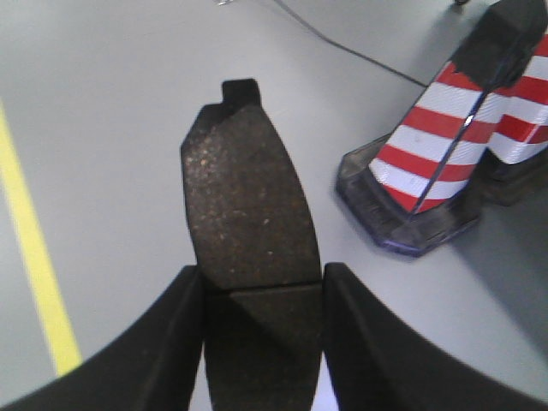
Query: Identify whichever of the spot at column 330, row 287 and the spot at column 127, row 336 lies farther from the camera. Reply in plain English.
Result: The spot at column 330, row 287 is the more distant one.
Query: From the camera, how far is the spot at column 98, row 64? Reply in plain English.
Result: Looks like 151.2 centimeters.
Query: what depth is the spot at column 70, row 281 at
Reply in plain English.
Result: I'd estimate 109.4 centimeters.
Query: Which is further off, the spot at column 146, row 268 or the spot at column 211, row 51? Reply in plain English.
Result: The spot at column 211, row 51.
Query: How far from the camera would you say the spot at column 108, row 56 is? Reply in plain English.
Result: Roughly 153.9 centimeters from the viewpoint.
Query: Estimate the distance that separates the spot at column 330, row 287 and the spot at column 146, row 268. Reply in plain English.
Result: I get 107.1 centimeters.
